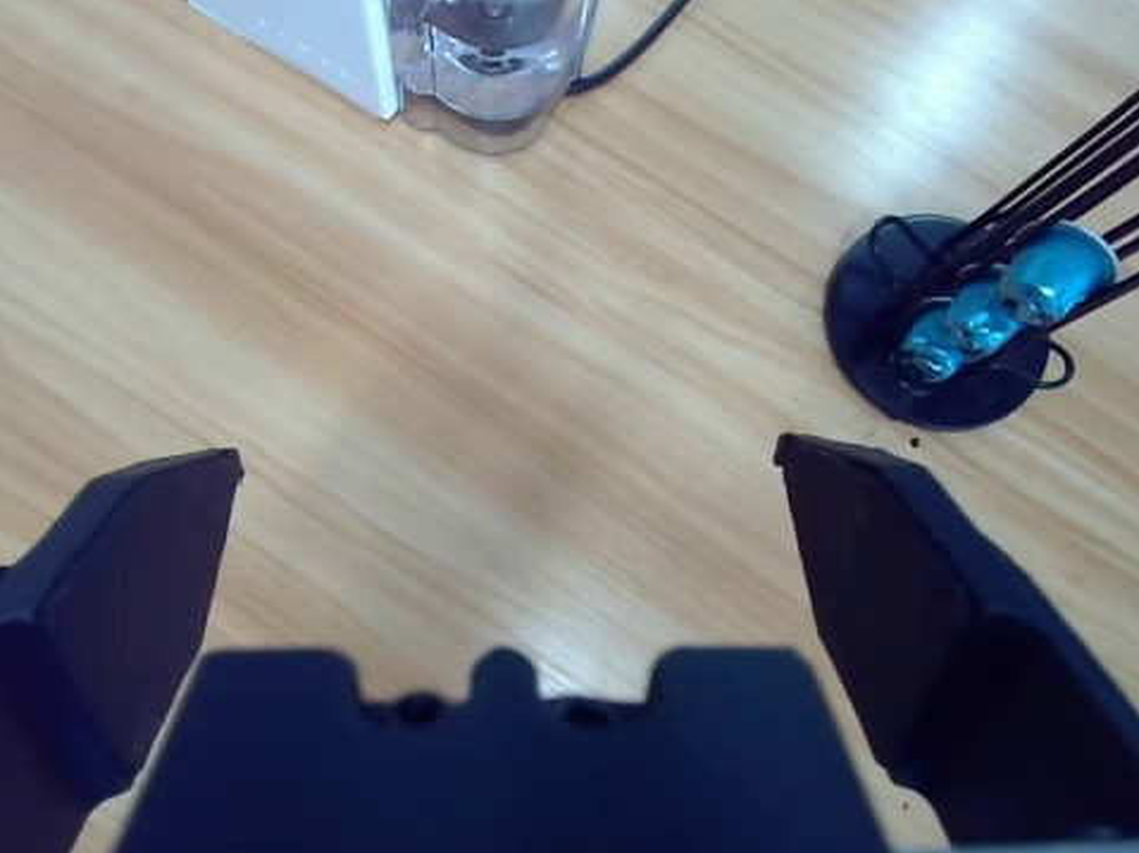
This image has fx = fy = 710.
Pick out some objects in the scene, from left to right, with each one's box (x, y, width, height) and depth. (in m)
1. blue coffee capsule: [898, 305, 67, 79]; 0.308 m
2. blue coffee capsule: [944, 276, 78, 84]; 0.279 m
3. blue coffee capsule: [1001, 222, 117, 104]; 0.243 m

